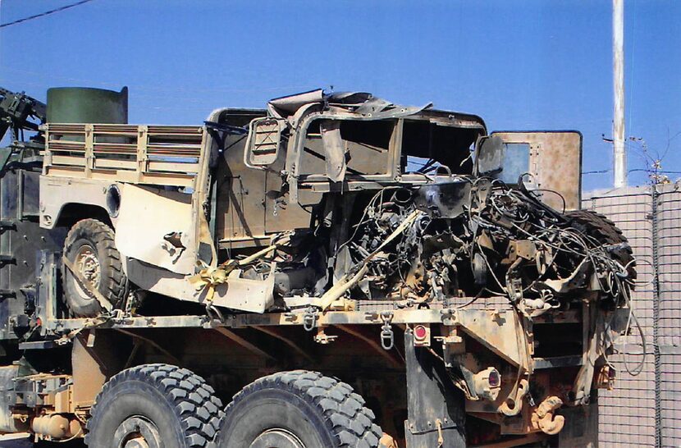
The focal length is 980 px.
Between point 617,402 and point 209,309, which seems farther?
point 617,402

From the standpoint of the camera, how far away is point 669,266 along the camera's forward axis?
8820 millimetres

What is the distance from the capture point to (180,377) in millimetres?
7875

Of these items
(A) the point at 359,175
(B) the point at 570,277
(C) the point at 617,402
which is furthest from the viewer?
(C) the point at 617,402

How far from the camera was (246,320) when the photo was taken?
7312 mm

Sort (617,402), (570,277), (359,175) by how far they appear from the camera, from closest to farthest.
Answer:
(570,277) < (359,175) < (617,402)

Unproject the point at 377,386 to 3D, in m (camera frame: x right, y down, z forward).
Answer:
(0.28, 1.21, 7.27)

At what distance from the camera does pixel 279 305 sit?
712 cm

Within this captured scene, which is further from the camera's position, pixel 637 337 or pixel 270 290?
pixel 637 337

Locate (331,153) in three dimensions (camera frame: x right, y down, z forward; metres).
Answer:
(-0.07, -0.54, 7.49)

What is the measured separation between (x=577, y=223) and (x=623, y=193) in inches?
94.1

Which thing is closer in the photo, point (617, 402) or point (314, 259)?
point (314, 259)

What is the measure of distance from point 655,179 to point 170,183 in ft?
14.9

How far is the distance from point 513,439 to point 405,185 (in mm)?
2042

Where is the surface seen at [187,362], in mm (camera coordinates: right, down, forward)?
(-1367, 1235, 8750)

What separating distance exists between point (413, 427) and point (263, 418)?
1.19 meters

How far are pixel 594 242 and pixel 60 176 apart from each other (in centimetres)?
514

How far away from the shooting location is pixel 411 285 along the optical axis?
695 cm

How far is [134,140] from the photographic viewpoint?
895 cm

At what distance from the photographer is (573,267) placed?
264 inches

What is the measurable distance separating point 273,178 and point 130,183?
4.75ft

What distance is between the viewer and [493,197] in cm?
674

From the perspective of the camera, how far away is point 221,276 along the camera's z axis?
7.44 meters
